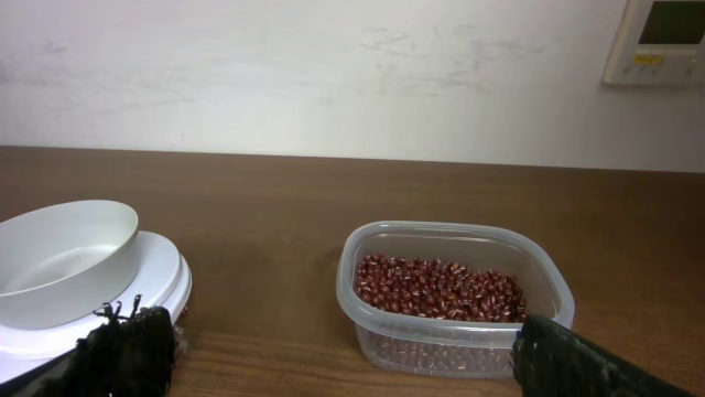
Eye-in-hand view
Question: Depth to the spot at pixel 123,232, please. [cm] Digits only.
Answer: 32.2

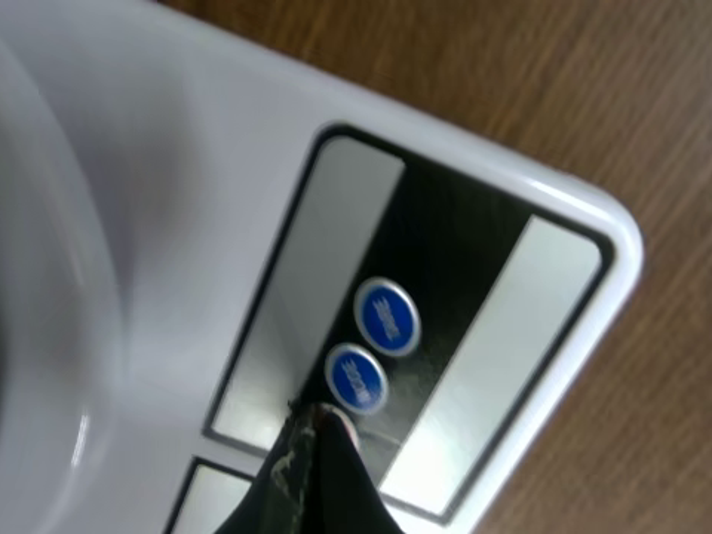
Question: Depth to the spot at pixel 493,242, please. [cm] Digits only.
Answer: 8.5

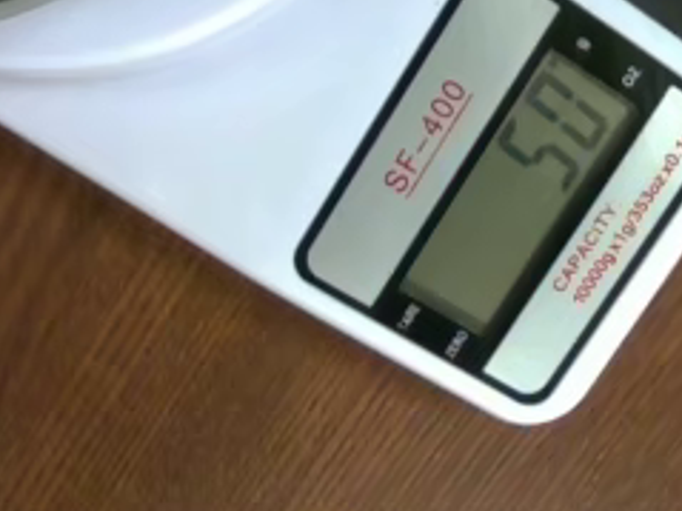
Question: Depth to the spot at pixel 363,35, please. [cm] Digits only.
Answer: 16.5

